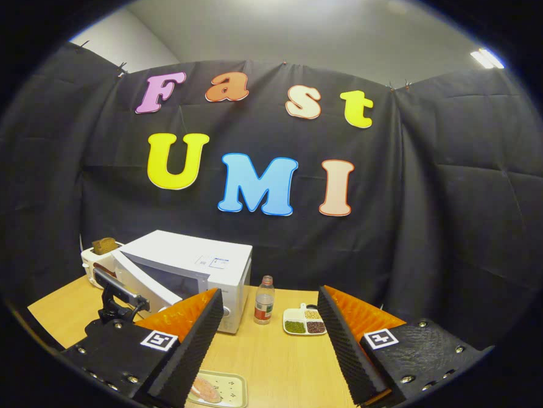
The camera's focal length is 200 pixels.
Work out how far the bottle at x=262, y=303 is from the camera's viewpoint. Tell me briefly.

About 519 mm.

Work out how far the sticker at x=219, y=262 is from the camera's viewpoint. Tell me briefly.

About 544 mm.

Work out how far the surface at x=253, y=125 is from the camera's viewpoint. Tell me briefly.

About 879 mm.

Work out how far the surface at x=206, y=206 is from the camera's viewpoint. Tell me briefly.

About 891 mm.

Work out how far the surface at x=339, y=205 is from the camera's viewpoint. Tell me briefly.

About 912 mm.

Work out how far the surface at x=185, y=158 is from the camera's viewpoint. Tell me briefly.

About 866 mm.

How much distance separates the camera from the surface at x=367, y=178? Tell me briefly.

907 mm, roughly.

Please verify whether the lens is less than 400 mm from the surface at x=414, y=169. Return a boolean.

false

